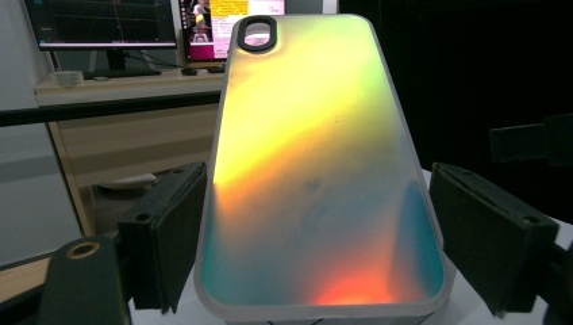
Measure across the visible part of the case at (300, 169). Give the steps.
True span ≈ 6.9 cm
Endpoints: (208, 169), (420, 169)
Span in pixels = 420 - 208 = 212 px
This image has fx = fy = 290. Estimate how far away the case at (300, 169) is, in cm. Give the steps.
Depth = focal length · true span / span in pixels = 290 · 6.9 / 212 = 9.4 cm
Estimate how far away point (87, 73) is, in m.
1.325
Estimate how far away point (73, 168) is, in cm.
118.3
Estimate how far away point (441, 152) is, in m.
1.251
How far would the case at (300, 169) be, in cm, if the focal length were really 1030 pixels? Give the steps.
Depth = focal length · true span / span in pixels = 1030 · 6.9 / 212 = 33.5 cm
